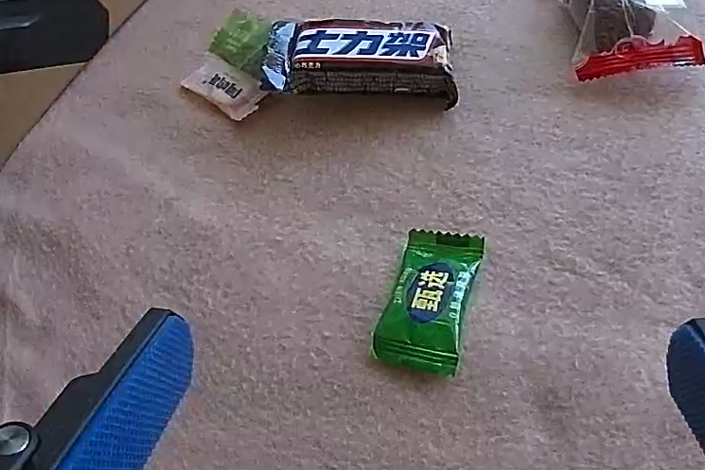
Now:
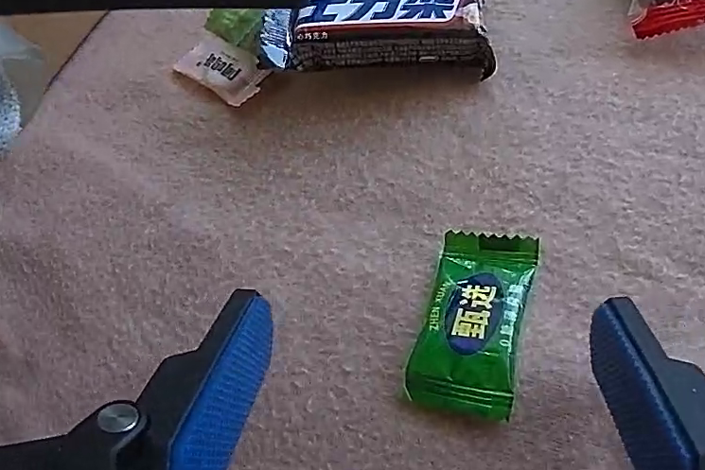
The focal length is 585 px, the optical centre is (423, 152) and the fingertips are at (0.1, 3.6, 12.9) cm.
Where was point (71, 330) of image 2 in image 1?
[87, 300]
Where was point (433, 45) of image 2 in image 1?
[407, 79]
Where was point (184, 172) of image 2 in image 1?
[189, 172]
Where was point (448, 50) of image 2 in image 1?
[419, 84]
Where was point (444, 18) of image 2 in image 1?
[417, 56]
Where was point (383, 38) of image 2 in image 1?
[366, 70]
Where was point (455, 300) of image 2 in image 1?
[415, 281]
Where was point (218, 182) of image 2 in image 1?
[219, 183]
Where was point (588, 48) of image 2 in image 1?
[537, 87]
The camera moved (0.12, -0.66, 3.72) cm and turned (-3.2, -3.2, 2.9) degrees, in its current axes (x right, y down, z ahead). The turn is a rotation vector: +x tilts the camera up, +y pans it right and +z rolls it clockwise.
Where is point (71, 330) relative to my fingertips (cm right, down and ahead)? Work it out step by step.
Same point in image 1: (87, 300)
Lens distortion: too large to triangulate
Estimated depth ≈ 14.9 cm
Right of the camera ≈ -10.8 cm
Down from the camera ≈ 5.4 cm
From the fingertips = (right, down, depth) - fingertips = (-10.8, 5.4, 14.9) - (0.1, 3.6, 12.9) = (-10.9, 1.8, 2.0) cm
Between the fingers? no
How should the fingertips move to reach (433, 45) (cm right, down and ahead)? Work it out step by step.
Same point in image 1: (407, 79)
Lens distortion: small
Corrected for the turn = (407, 79) rotated by (3.2, 3.2, -2.9) degrees = (435, 46)
Shift in x = 435 - 433 = 2 px, too small to triangulate
Estimated depth ≈ 18.1 cm
Right of the camera = (x - centre x) * depth / focal length = (433 - 423) * 18.1 / 585 = 0.3 cm
Down from the camera = (y - centre y) * depth / focal length = (45 - 152) * 18.1 / 585 = -3.3 cm
From the fingertips = (right, down, depth) - fingertips = (0.3, -3.3, 18.1) - (0.1, 3.6, 12.9) = (0.2, -6.9, 5.2) cm
Between the fingers? no
